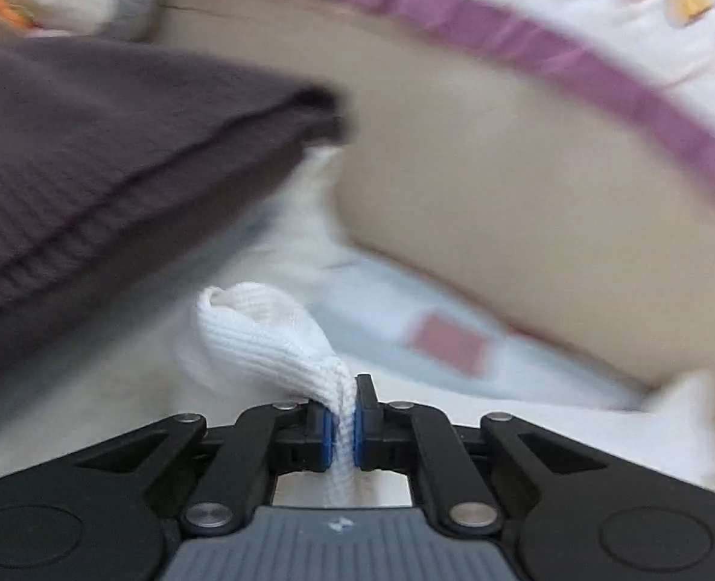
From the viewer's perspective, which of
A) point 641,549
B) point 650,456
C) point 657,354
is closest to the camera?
point 641,549

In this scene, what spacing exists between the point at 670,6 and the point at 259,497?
1.630 ft

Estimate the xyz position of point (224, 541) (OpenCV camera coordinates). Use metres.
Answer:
(-0.019, 0.035, 0.055)

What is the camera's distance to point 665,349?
38.4 cm

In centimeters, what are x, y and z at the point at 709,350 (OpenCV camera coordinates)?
(36.1, 5.7, 35.3)

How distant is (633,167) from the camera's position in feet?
1.211

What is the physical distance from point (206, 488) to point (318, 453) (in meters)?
0.037

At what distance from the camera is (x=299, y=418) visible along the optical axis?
11.0 cm

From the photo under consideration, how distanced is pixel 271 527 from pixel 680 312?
46.0 centimetres

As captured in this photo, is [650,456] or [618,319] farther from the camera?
[618,319]

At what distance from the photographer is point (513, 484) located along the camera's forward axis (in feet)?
0.254

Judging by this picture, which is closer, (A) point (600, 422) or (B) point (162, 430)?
(B) point (162, 430)

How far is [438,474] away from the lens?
7.6 cm

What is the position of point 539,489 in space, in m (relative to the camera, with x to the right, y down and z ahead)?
(0.031, 0.033, 0.066)

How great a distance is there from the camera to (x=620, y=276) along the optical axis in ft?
1.321

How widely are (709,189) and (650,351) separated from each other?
0.580ft

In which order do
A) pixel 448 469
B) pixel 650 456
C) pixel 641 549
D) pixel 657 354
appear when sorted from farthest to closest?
pixel 657 354
pixel 650 456
pixel 448 469
pixel 641 549

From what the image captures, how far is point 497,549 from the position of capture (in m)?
0.054

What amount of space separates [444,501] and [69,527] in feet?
0.195

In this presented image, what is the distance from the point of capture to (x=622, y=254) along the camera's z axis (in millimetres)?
397

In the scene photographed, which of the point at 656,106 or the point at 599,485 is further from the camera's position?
the point at 656,106

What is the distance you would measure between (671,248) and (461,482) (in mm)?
420

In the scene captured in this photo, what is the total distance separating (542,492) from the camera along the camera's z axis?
6.5 cm
